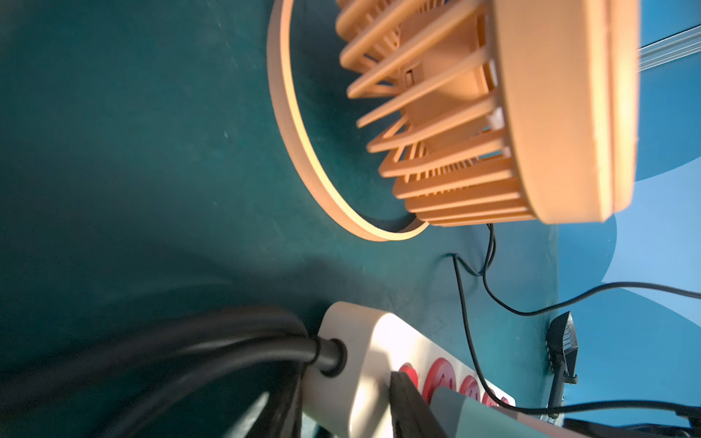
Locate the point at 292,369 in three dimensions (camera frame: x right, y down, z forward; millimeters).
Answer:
(-20, 46, 90)

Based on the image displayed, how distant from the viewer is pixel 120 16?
69mm

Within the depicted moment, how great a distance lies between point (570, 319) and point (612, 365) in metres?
0.179

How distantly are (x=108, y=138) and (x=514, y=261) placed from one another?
0.398 metres

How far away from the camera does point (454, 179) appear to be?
81mm

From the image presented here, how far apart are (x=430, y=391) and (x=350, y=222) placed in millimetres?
80

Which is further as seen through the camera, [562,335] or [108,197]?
[562,335]

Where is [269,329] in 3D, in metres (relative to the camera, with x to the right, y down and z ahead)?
(-0.026, 0.030, 0.083)

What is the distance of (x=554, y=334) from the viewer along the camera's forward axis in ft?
1.518

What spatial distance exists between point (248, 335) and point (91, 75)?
8.0 centimetres

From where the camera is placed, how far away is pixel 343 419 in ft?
0.260

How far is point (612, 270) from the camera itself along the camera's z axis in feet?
1.760

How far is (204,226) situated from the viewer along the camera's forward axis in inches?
3.27

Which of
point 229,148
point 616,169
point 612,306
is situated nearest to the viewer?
point 616,169

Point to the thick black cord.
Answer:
(227, 353)

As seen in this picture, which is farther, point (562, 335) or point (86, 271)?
point (562, 335)

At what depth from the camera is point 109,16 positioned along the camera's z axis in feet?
0.222

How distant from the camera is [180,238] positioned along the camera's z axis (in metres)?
0.079
